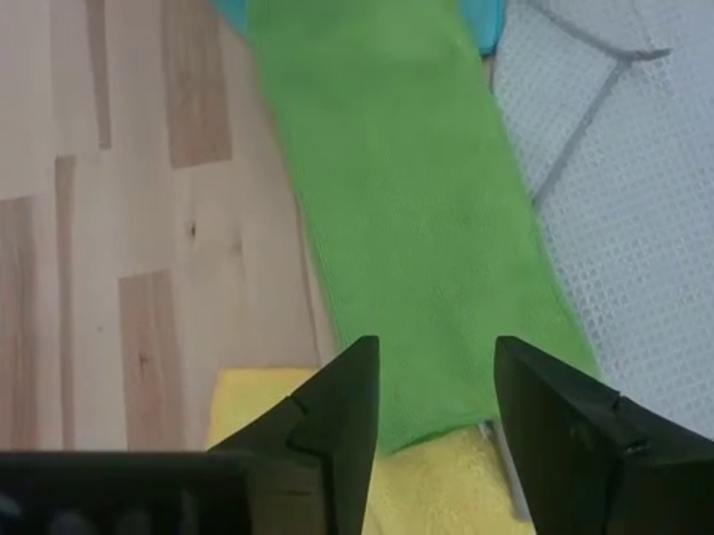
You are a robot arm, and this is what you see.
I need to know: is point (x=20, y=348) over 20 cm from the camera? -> yes
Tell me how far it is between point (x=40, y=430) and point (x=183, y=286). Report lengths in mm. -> 132
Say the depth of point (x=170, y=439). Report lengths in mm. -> 321
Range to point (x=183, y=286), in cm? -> 34.1
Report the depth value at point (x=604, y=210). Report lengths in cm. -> 31.2
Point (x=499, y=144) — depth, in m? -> 0.308
